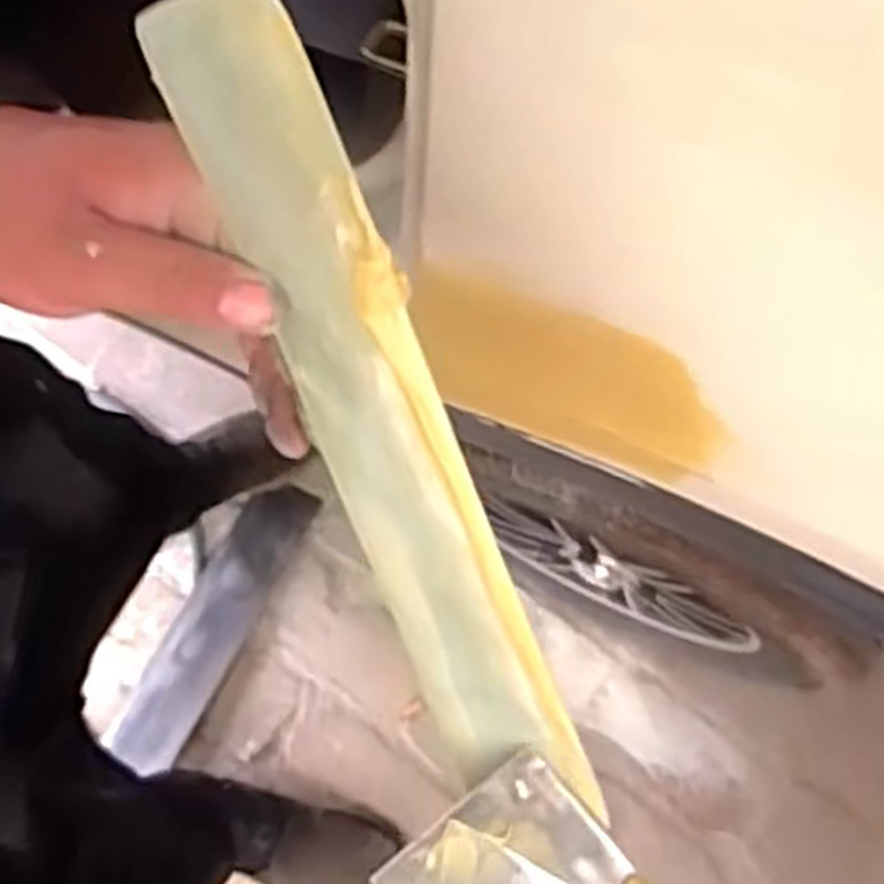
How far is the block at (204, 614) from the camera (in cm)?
140.5
